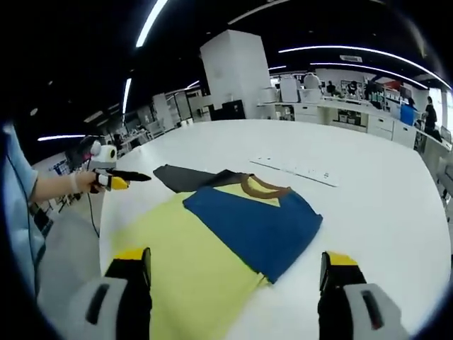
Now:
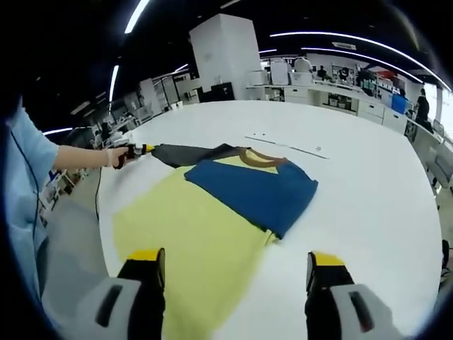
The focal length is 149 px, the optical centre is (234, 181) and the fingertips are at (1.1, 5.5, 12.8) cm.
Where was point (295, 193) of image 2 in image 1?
[296, 229]
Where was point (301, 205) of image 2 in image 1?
[302, 243]
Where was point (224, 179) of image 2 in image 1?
[222, 210]
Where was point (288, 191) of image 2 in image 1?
[288, 227]
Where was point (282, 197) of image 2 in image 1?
[280, 234]
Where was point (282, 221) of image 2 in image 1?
[277, 262]
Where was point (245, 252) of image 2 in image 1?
[234, 292]
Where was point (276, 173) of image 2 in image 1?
[278, 205]
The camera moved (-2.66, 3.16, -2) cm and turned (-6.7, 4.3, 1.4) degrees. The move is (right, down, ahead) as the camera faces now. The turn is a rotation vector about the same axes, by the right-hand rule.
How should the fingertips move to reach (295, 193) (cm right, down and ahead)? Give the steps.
In image 1: (296, 229)
Lens distortion: too large to triangulate
Estimated depth ≈ 27.2 cm
Right of the camera ≈ 11.7 cm
Down from the camera ≈ 2.2 cm
Offset = (right, down, depth) - fingertips = (11.7, 2.2, 27.2) - (1.1, 5.5, 12.8) = (10.6, -3.3, 14.4) cm
Between the fingers? no
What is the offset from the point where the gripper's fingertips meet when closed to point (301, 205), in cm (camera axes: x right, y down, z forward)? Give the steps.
In image 1: (302, 243)
Lens distortion: too large to triangulate
Estimated depth ≈ 24.7 cm
Right of the camera ≈ 12.1 cm
Down from the camera ≈ 4.2 cm
Offset = (right, down, depth) - fingertips = (12.1, 4.2, 24.7) - (1.1, 5.5, 12.8) = (11.0, -1.3, 11.9) cm
Between the fingers? no
